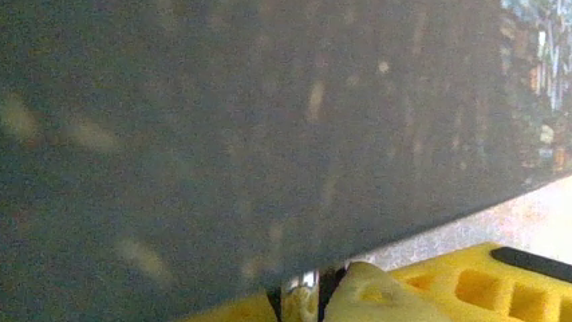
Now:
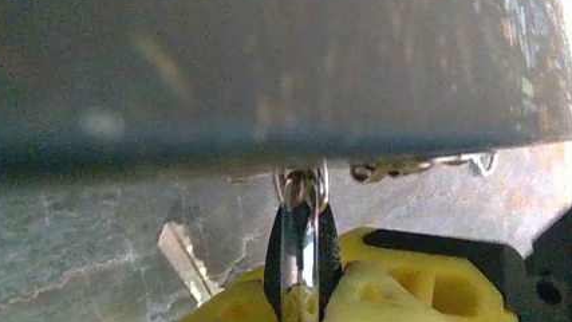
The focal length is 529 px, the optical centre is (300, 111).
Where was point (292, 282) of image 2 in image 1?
moved
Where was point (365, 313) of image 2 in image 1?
moved
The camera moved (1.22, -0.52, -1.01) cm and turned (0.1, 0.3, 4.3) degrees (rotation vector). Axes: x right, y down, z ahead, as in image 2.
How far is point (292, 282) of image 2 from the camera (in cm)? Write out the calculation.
In image 1: it moved, so can't triangulate
Depth by eye ≈ 7.5 cm
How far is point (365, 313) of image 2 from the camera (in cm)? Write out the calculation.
In image 1: it moved, so can't triangulate
Depth by eye ≈ 7.6 cm
